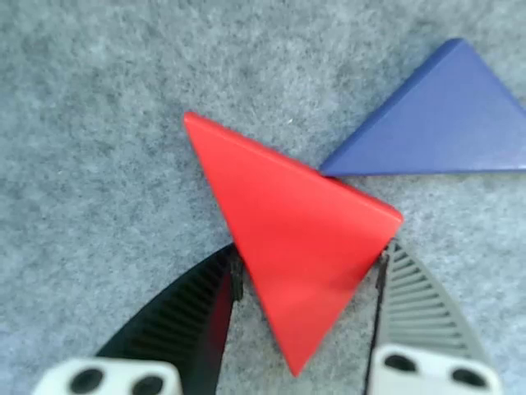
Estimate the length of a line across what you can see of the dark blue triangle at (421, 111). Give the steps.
True size ≈ 2.8 cm
Edge pixels: (420, 66), (423, 174)
Size in pixels = sqrt((423 - 420)^2 + (174 - 66)^2) = 108 px
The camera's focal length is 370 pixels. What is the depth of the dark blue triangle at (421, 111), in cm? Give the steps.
Depth = focal length * true size / size in pixels = 370 * 2.8 / 108 = 9.6 cm
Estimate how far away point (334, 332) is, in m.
0.131
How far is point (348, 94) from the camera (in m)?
0.102
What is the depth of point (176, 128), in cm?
10.8
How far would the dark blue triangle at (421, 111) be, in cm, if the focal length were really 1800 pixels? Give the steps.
Depth = focal length * true size / size in pixels = 1800 * 2.8 / 108 = 46.7 cm
